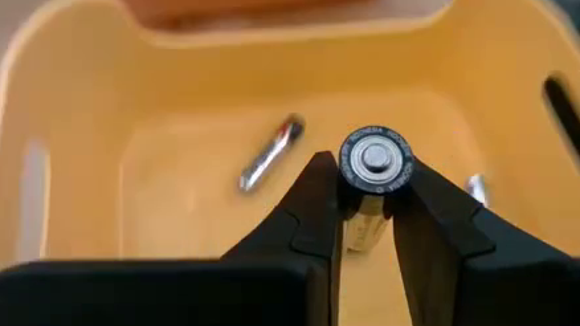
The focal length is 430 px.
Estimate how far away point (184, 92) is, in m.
0.202
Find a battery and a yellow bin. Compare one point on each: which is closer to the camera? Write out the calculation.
Battery: at (376, 157), depth ≈ 8.6 cm
Yellow bin: at (150, 109), depth ≈ 20.1 cm
Compare the depths: 8.6 < 20.1
Closer: battery
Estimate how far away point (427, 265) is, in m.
0.073
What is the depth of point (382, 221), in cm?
9.6
